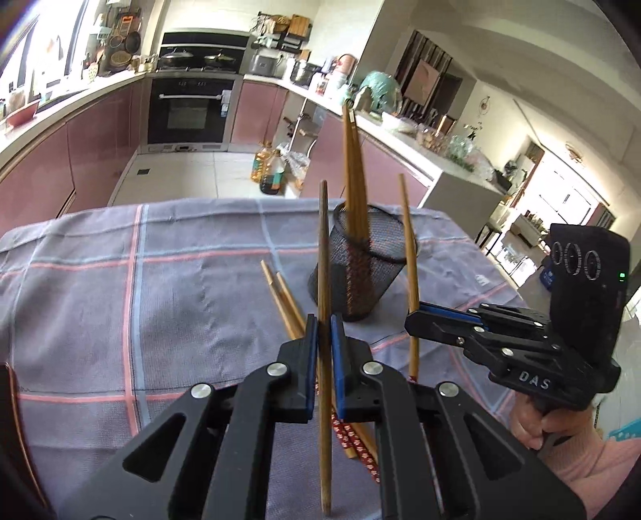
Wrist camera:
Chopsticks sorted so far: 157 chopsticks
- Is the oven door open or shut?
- The oven door is shut.
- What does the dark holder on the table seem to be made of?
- Black metal mesh
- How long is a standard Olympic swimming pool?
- 50 metres
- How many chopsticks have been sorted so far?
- So far, 157 chopsticks have been sorted.
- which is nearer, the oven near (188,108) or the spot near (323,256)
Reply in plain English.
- Going with the spot near (323,256).
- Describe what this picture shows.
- A black gripper holds a chopstick above a checked tablecloth, with more chopsticks lying on the table and standing in a holder, and a kitchen with pinkish cabinets behind.
